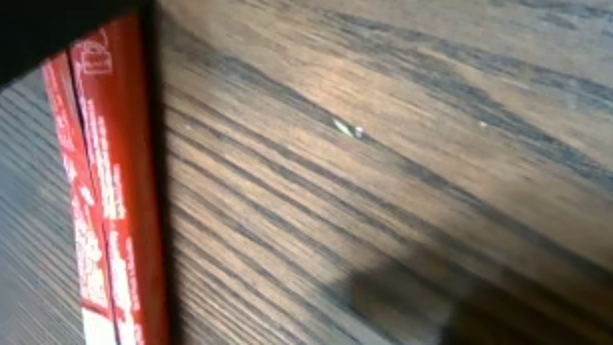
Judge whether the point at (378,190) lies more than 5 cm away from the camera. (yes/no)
Yes

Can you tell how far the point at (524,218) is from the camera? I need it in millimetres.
78 mm

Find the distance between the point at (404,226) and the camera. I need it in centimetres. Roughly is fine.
9 cm

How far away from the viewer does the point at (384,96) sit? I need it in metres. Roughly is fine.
0.09 m

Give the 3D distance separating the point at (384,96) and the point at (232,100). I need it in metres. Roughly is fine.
0.03 m

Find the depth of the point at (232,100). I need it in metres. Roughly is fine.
0.11 m

